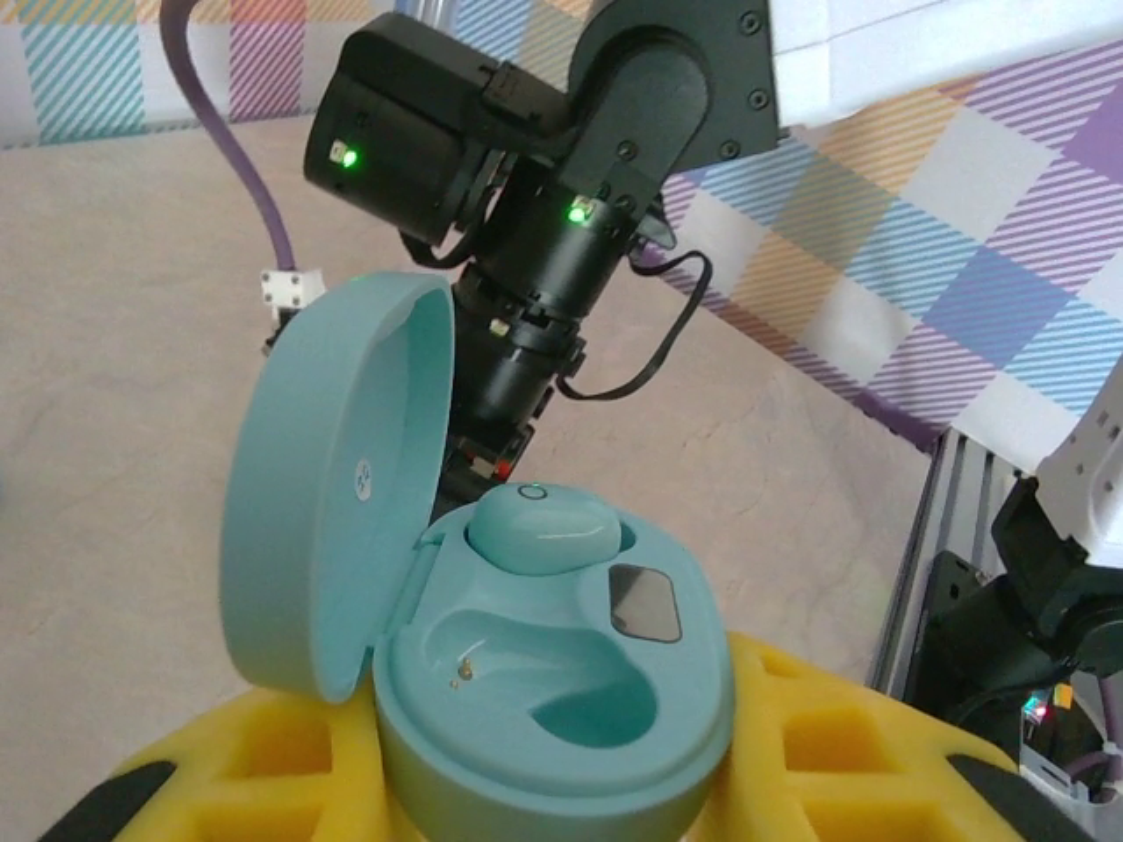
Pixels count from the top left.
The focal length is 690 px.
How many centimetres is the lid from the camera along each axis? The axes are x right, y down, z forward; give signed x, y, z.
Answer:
(-1.8, -0.7, 6.2)
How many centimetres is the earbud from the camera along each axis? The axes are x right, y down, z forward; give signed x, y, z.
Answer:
(-0.2, 1.4, 8.9)
